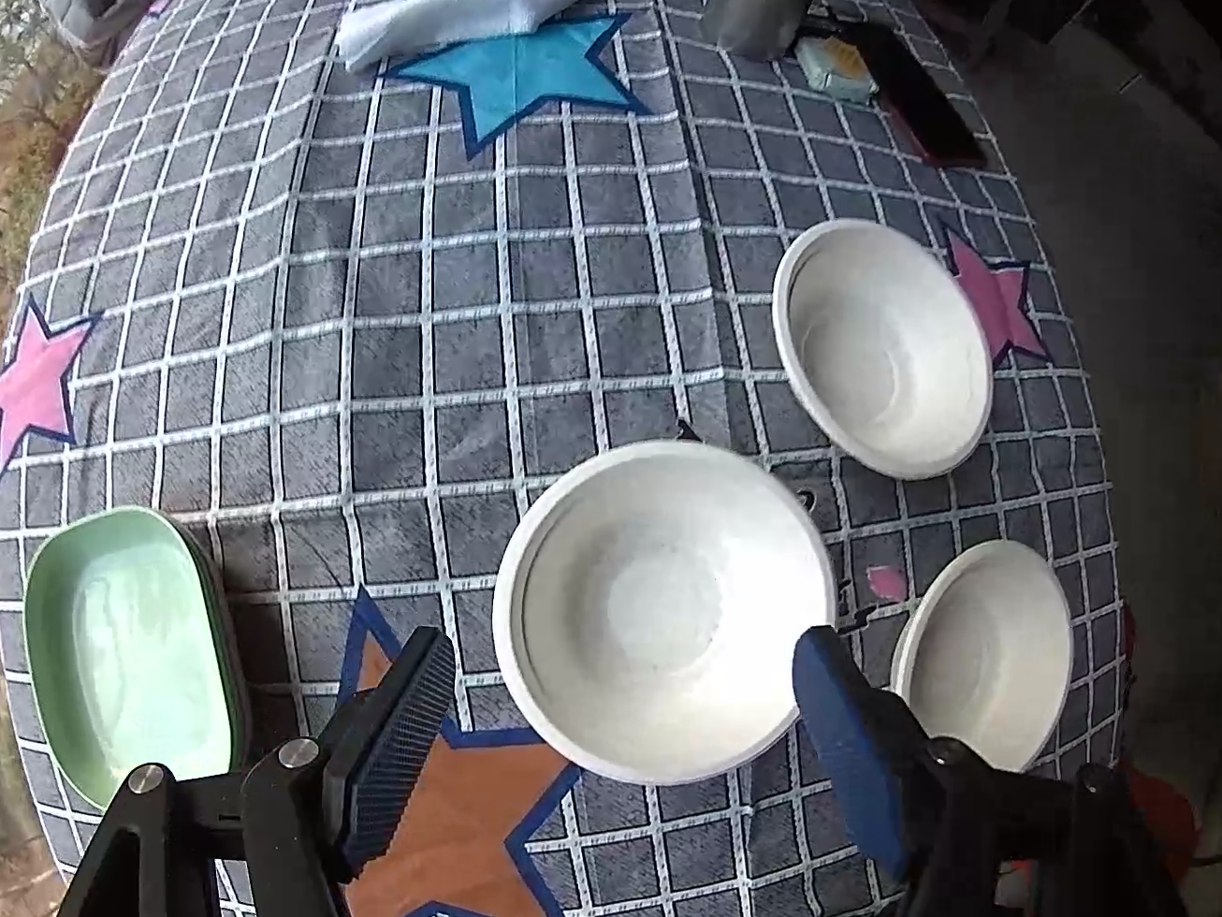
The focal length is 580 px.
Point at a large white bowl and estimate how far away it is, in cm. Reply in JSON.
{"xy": [660, 586], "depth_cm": 24.6}
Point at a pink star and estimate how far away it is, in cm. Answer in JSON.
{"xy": [997, 290], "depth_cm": 31.6}
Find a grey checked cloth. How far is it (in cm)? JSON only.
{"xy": [357, 341], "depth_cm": 24.7}
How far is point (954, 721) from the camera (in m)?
0.26
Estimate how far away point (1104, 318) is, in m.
1.28
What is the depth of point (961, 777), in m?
0.07
